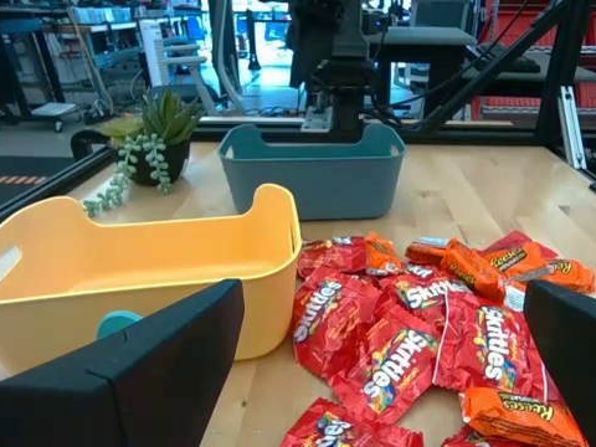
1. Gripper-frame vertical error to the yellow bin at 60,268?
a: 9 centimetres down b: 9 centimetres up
a: 9 centimetres down
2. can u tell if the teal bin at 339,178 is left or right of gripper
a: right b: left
b: left
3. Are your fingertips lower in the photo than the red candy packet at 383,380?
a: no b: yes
a: no
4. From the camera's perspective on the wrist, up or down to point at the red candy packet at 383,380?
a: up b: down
b: down
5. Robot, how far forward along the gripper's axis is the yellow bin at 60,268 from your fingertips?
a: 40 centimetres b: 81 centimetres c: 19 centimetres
c: 19 centimetres
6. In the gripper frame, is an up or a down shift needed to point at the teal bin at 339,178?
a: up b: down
b: down
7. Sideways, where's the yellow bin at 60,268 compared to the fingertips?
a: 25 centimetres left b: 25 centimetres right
a: 25 centimetres left
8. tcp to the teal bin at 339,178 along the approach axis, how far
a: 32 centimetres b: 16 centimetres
a: 32 centimetres
